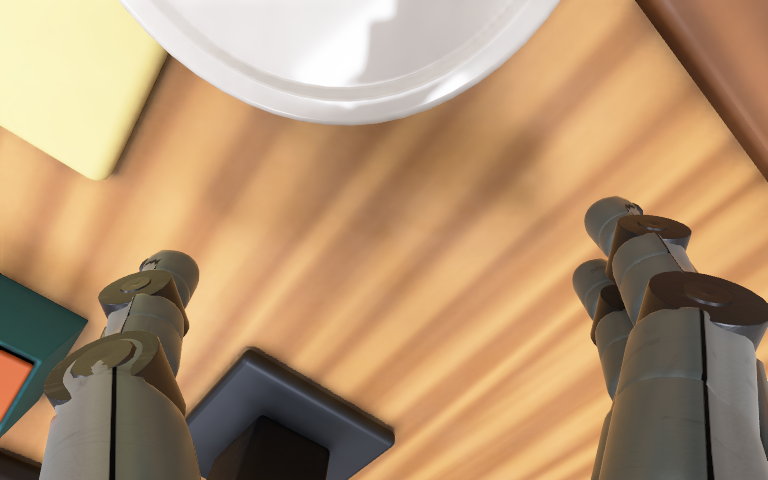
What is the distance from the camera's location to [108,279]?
0.662 ft

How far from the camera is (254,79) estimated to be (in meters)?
0.070

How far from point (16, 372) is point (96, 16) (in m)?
0.171

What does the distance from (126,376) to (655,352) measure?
0.306 feet

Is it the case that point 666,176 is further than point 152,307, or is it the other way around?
point 666,176

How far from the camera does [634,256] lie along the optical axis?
3.40 inches

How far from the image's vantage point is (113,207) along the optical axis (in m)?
0.183

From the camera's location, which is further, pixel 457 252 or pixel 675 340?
pixel 457 252

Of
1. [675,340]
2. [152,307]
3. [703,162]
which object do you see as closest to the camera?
[675,340]

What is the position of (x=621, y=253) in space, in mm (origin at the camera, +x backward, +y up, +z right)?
(-92, -3, 60)

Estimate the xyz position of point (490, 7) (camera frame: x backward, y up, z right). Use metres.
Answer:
(-0.066, 0.042, 0.019)

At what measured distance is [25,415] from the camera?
0.250 metres

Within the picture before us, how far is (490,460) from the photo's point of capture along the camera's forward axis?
27.0 centimetres

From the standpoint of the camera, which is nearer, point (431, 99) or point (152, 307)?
point (431, 99)

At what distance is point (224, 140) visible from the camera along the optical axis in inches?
6.64

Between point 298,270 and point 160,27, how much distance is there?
0.144 meters

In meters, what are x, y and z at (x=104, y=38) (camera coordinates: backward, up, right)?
(-0.140, 0.077, -0.107)

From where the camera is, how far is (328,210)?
0.184 metres

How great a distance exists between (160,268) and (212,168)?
74 mm

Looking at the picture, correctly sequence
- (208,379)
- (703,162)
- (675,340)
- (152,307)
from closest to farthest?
(675,340), (152,307), (703,162), (208,379)

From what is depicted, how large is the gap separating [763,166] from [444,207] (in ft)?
0.480

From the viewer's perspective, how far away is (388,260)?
0.644ft

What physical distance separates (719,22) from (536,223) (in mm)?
101
